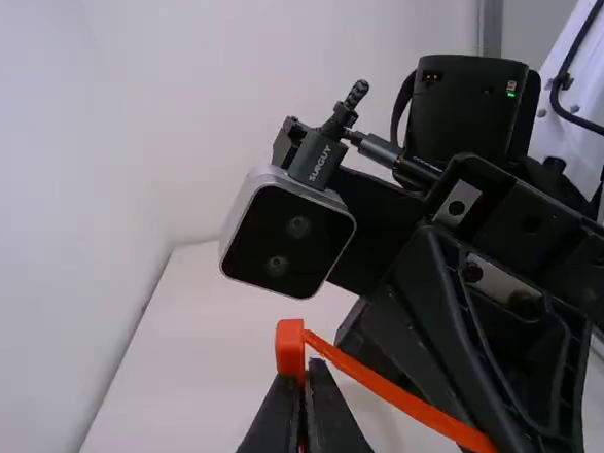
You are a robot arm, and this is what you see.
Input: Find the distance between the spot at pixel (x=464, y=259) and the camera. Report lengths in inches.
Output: 5 in
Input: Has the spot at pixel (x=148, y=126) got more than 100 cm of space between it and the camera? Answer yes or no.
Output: No
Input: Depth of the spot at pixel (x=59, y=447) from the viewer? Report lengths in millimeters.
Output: 496 mm
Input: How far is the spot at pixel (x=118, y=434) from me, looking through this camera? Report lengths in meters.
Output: 0.52 m
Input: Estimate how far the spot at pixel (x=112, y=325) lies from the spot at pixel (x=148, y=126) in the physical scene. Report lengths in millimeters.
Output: 426 mm
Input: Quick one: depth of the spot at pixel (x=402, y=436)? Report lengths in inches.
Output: 18 in
